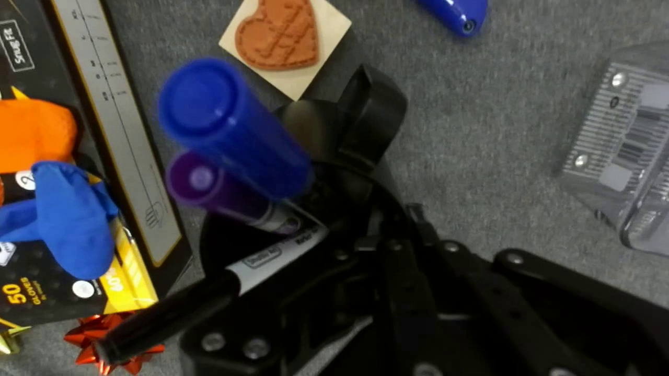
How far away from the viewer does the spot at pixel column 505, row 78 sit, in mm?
Estimated at 229 mm.
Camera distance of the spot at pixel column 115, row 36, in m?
The spot at pixel column 115, row 36 sits about 0.211 m away.
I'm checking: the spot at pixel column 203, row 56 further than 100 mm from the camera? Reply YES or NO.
YES
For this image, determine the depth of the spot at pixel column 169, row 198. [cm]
Its depth is about 24.3 cm.
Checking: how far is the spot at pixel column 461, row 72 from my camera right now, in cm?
Around 22.7 cm.
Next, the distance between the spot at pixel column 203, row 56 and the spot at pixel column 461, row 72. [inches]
My estimate is 5.9 in.
